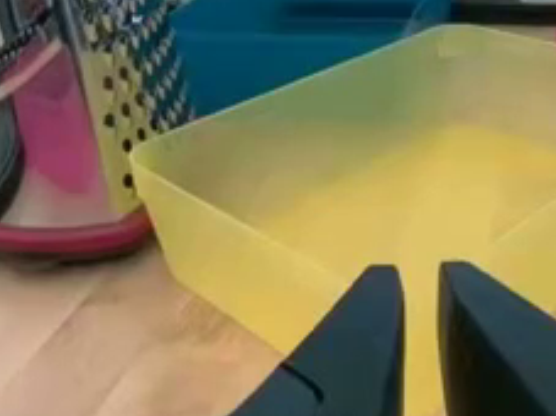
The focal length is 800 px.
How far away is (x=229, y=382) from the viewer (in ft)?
1.12

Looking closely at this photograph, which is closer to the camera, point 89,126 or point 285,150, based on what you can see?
point 89,126

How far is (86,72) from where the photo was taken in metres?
0.39

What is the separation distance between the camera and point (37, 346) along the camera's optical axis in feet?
1.25

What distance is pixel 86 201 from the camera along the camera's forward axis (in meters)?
0.42

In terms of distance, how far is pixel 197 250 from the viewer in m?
0.37

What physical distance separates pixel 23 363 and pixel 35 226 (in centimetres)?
8.1

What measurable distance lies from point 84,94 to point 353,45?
0.630ft

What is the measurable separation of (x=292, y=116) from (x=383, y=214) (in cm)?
7.7

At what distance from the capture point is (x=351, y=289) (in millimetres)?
97

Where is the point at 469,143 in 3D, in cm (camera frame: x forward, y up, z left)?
(50.4, 4.2, -12.4)

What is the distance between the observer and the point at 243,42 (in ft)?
1.75

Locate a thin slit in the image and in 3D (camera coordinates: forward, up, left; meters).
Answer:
(1,74), at (0.389, 0.065, 0.133)

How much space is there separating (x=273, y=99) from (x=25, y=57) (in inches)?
5.24

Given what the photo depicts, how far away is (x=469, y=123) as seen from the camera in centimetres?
51.9

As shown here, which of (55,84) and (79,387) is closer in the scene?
(79,387)

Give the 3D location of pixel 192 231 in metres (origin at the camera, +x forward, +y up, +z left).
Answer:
(0.366, -0.010, 0.038)

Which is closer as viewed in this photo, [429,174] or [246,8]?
[429,174]
